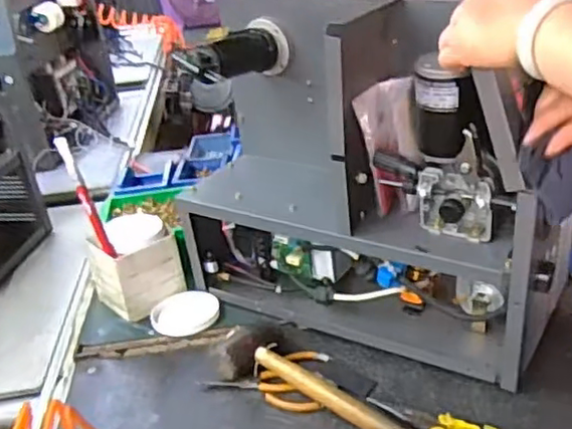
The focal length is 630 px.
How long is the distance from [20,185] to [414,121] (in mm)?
839

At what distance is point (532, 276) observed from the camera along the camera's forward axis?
2.253 ft

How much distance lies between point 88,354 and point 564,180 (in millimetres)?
687

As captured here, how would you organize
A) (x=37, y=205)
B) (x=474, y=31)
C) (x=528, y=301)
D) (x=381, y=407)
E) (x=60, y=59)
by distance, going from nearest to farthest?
(x=474, y=31), (x=528, y=301), (x=381, y=407), (x=37, y=205), (x=60, y=59)

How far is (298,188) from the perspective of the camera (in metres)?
0.908

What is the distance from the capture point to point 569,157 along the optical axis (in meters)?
0.596

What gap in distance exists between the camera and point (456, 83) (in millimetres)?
695

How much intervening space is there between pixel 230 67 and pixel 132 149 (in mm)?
939

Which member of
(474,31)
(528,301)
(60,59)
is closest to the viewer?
(474,31)

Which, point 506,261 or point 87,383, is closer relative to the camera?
point 506,261

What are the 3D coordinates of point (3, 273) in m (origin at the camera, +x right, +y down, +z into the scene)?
(-0.483, 0.106, 1.146)

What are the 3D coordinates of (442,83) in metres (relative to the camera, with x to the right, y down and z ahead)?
(0.177, -0.145, 0.709)

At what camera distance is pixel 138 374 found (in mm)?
896

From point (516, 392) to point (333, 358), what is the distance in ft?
0.812

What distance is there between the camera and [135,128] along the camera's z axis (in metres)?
1.869

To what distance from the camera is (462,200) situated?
0.732 meters

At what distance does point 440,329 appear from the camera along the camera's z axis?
2.914 ft

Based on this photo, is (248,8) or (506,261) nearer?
(506,261)

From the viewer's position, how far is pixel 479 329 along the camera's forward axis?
0.847 m

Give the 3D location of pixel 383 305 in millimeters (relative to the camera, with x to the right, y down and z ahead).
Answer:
(149, 139, 944)

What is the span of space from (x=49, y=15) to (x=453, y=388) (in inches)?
57.92

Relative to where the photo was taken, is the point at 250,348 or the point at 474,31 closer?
the point at 474,31

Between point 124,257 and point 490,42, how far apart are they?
60.2cm
